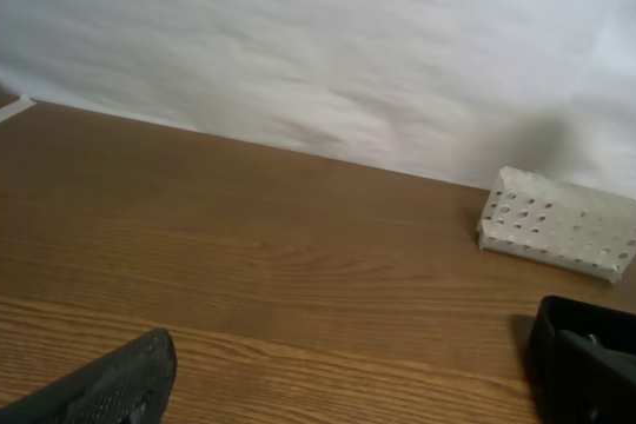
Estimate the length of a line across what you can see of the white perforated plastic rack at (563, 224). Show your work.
Real span ≈ 10.2 cm
Edge pixels: (556, 264), (576, 185)
Apparent span = √((576 − 556)² + (264 − 185)²) = 81 px
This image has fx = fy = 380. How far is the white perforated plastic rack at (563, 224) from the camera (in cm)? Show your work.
Depth = focal length × real span ÷ apparent span = 380 × 10.2 ÷ 81 = 47.9 cm
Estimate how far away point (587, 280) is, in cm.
46.7
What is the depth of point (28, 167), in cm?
44.3
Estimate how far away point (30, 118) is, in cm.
55.5
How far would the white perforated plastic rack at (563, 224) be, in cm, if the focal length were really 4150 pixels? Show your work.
Depth = focal length × real span ÷ apparent span = 4150 × 10.2 ÷ 81 = 522.6 cm
